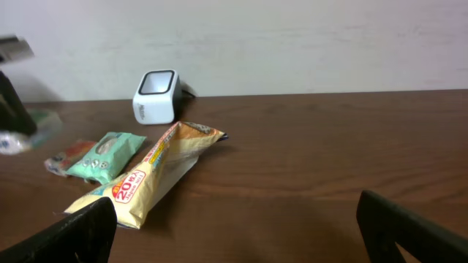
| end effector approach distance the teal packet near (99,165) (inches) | 9.0 |
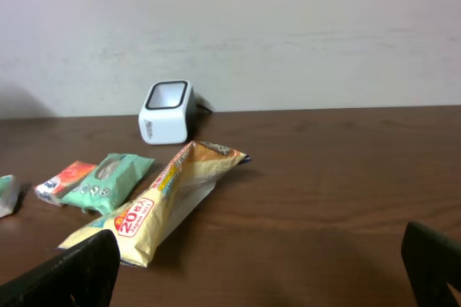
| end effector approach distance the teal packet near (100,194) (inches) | 9.0 |
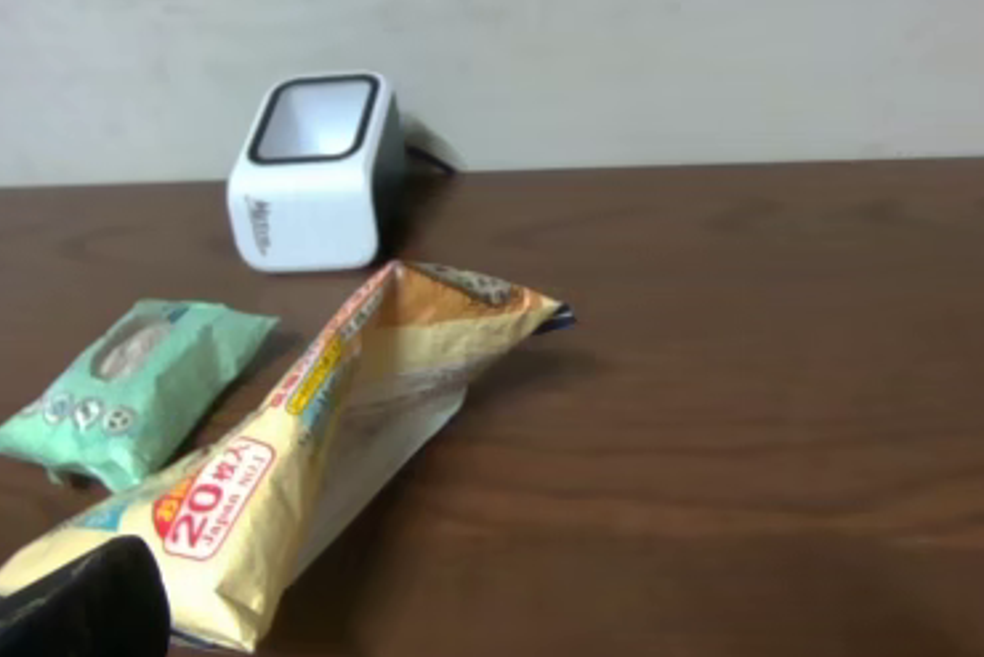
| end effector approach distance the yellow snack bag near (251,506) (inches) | 5.0 |
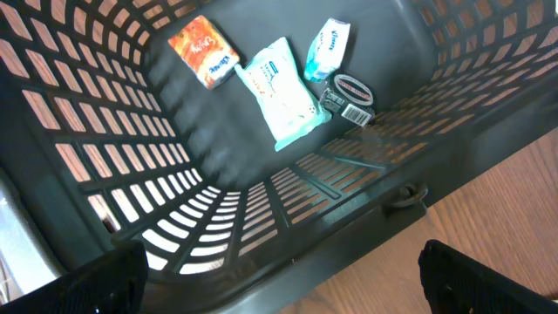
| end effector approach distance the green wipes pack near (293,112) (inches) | 10.3 |
